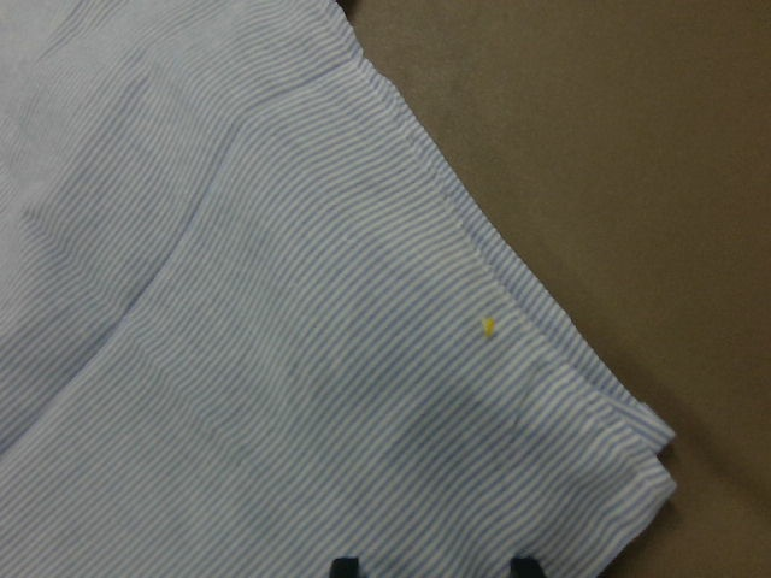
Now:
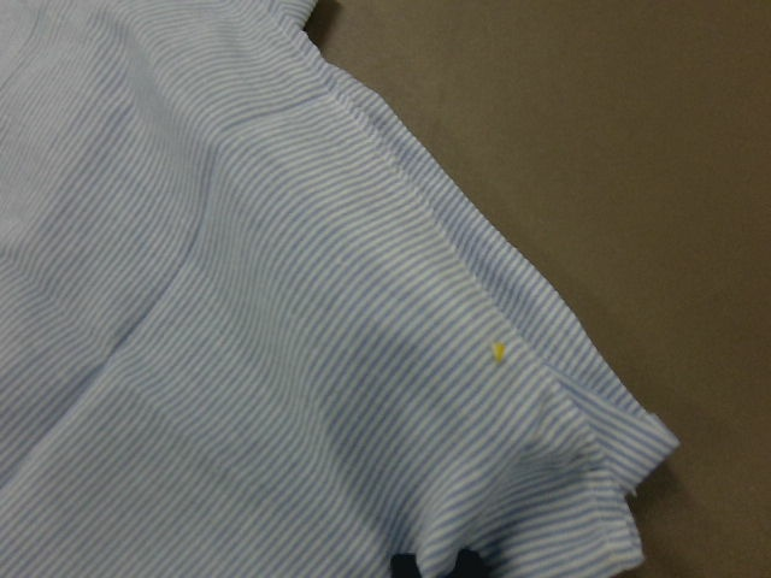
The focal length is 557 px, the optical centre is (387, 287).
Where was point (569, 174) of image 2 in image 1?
[574, 172]
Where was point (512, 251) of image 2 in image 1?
[503, 250]
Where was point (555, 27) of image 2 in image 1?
[578, 16]
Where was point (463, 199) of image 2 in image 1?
[460, 195]
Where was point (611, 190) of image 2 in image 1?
[616, 192]
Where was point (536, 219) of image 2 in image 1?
[536, 218]
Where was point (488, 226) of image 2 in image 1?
[482, 224]
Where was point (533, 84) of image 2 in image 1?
[548, 77]
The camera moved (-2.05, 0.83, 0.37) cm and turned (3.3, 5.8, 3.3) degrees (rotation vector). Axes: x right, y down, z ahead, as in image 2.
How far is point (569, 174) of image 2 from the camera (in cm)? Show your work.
Match in image 1: (574, 172)
Lens distortion: small
With the camera's turn undone = (574, 172) rotated by (-3.3, -5.8, -3.3) degrees = (506, 199)
Disparity in x = 506 − 569 = -63 px
Pixels from centre = 506 − 387 = 119 px
Depth = (focal length × move right − pixels from centre × move ahead) ÷ disparity = (557 × (-2.05) − 119 × 0.37) ÷ (-63) = (-1141.85 − 44.03) ÷ (-63) = -1185.88 ÷ (-63) = 18.8 cm
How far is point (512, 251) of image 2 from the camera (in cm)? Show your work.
Match in image 1: (503, 250)
Lens distortion: small
With the camera's turn undone = (503, 250) rotated by (-3.3, -5.8, -3.3) degrees = (444, 278)
Disparity in x = 444 − 512 = -68 px
Pixels from centre = 444 − 387 = 57 px
Depth = (focal length × move right − pixels from centre × move ahead) ÷ disparity = (557 × (-2.05) − 57 × 0.37) ÷ (-68) = (-1141.85 − 21.09) ÷ (-68) = -1162.94 ÷ (-68) = 17.1 cm
